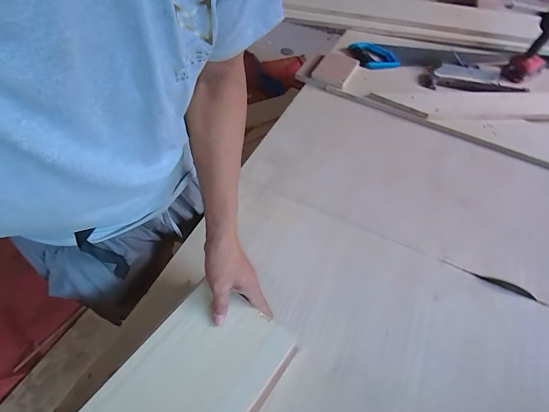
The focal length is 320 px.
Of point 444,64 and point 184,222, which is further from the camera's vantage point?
point 444,64

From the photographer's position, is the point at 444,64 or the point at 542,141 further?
the point at 444,64

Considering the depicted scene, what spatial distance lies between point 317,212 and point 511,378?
469 mm

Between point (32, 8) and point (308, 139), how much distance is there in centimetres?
74.3

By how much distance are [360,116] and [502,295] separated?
1.879 feet

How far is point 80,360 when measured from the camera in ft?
3.893

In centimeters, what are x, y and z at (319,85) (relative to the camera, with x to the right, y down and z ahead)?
(13.6, -36.1, 95.1)

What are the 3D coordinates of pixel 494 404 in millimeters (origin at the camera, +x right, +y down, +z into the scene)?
(358, 323, 501)

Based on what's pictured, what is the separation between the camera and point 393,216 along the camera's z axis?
77.0cm

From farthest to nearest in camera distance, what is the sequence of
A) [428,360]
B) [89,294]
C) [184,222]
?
[184,222], [89,294], [428,360]

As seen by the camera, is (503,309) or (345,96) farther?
(345,96)

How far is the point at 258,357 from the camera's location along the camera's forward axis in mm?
489

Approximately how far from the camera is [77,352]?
1.201 meters

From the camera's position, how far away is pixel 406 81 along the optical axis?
0.959 m

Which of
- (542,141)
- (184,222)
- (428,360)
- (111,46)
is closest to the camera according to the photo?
(111,46)

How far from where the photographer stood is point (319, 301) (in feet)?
2.038

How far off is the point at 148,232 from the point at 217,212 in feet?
0.805

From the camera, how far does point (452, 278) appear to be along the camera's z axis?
64.2cm

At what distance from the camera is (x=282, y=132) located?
34.72 inches

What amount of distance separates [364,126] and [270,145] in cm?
28.7

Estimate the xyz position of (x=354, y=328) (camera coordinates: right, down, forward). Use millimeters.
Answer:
(151, 227, 588)

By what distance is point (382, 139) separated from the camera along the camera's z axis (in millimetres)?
887

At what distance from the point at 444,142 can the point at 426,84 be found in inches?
9.12
